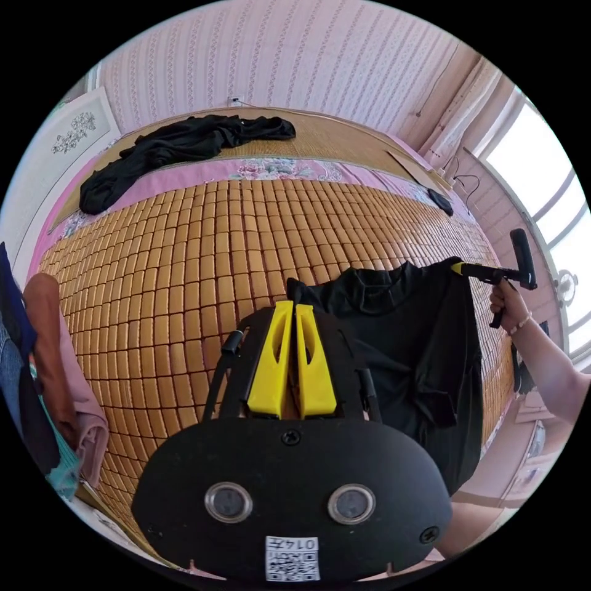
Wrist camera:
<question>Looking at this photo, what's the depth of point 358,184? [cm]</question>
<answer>Point 358,184 sits about 39.5 cm away.</answer>
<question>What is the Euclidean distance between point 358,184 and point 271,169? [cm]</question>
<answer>That's roughly 23.5 cm.</answer>
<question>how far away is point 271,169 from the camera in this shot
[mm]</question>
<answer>About 355 mm from the camera.</answer>
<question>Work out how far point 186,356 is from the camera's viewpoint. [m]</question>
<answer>It's 0.184 m away.</answer>
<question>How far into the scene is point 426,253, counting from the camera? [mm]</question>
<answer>Looks like 354 mm.</answer>
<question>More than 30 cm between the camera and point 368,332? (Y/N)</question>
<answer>N</answer>
